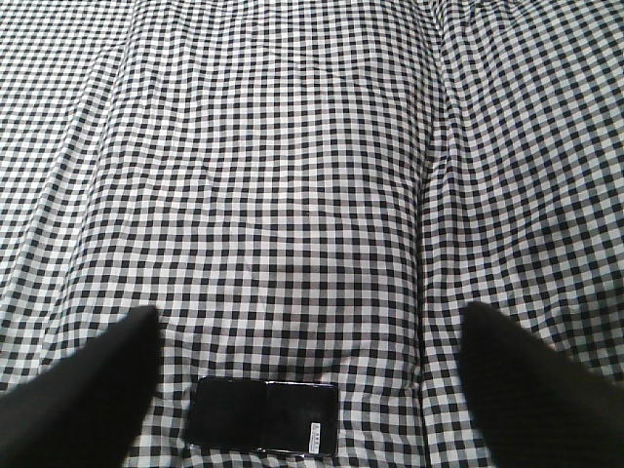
Seen from the camera, the surface at column 196, row 98 lies at a depth of 0.764m.
In this photo, of the surface at column 349, row 319 and the surface at column 433, row 175, the one closer to the camera is the surface at column 349, row 319.
The distance separating the surface at column 349, row 319 and the surface at column 196, row 98 is roughly 0.428m.
In this image, the depth of the surface at column 585, row 83 is roughly 0.690m.
